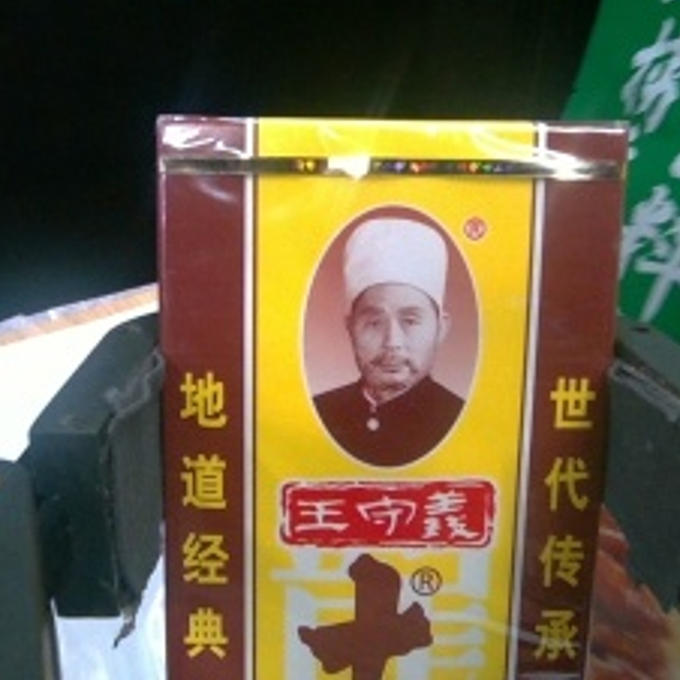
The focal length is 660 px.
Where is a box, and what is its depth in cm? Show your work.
Pixel: (392, 251)
Endpoints: (163, 398), (606, 398)
Apparent size = 606 - 163 = 443 px
Real size ≈ 5.8 cm
Depth = focal length * real size / apparent size = 660 * 5.8 / 443 = 8.6 cm
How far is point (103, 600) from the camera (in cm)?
7.3
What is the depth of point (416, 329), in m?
0.085
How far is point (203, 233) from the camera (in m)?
0.082
